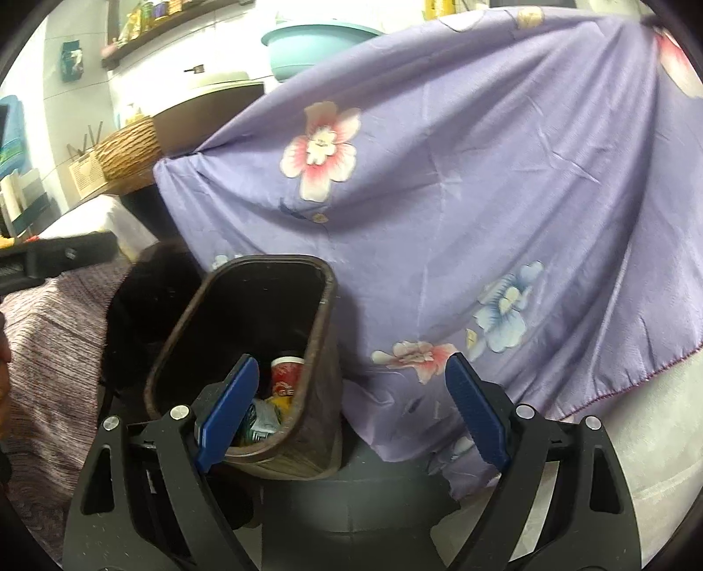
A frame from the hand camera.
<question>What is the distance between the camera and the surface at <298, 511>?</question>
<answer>50.8 cm</answer>
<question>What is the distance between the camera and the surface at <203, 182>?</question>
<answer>47.8 cm</answer>
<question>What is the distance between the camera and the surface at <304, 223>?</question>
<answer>46.5 cm</answer>
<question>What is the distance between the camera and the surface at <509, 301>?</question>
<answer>28.5 cm</answer>
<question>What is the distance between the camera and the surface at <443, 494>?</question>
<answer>50.4 cm</answer>
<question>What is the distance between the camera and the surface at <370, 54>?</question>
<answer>22.2 cm</answer>
